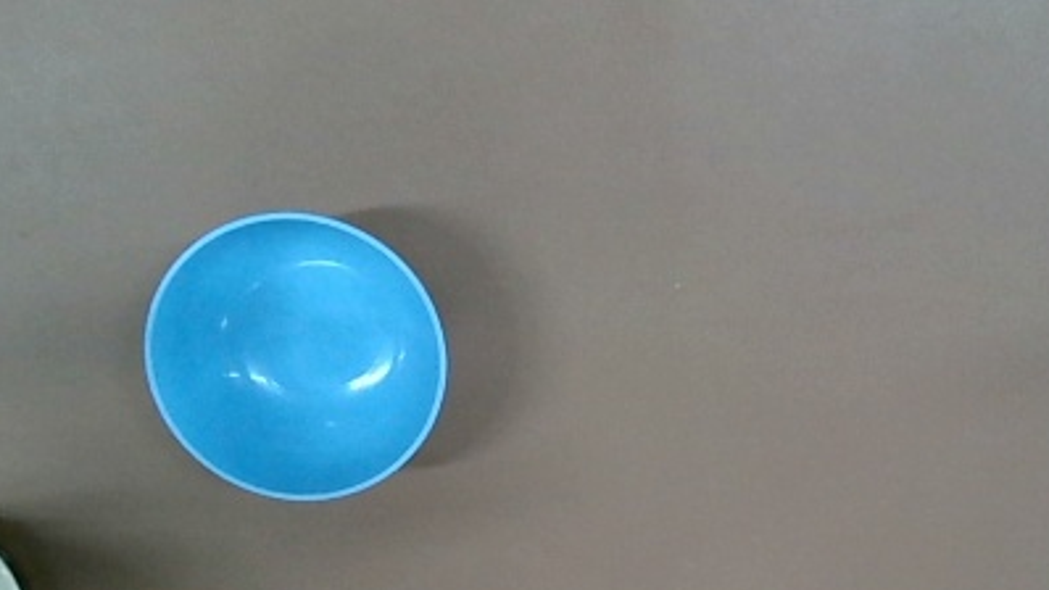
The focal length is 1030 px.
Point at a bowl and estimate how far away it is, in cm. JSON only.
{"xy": [296, 359], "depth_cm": 50.2}
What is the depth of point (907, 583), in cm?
56.4
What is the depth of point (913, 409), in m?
0.540
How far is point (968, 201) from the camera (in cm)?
51.5
